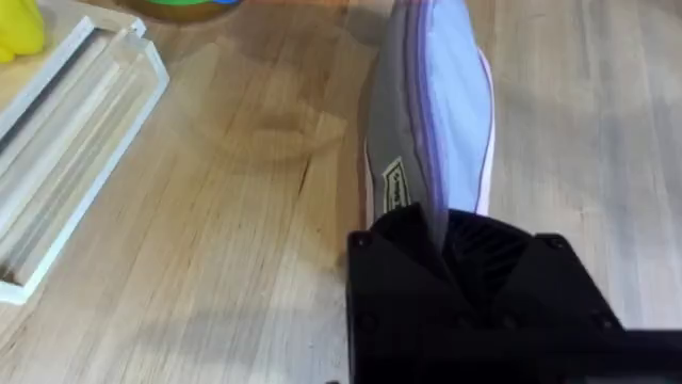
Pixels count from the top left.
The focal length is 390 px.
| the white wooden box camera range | 25 cm |
